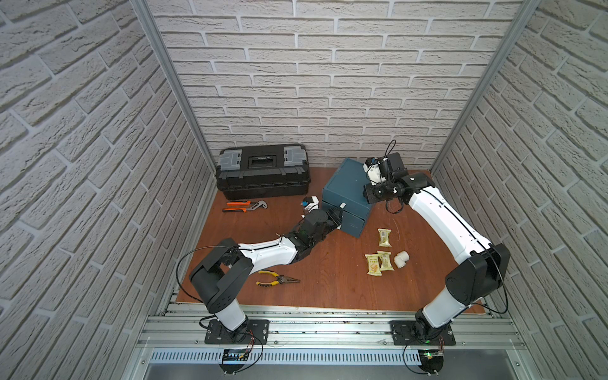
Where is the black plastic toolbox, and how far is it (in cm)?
(271, 171), 98.8 cm
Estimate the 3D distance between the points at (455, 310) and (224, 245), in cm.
55.5
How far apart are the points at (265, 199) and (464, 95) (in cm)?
97.0
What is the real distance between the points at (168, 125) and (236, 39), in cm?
40.6
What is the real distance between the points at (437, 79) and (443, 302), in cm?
80.3
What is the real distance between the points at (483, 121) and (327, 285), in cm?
88.3
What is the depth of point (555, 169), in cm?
63.3
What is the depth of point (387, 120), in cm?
104.1
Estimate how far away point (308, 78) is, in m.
0.896
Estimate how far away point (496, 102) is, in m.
0.851
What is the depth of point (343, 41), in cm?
79.5
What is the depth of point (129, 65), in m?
0.679
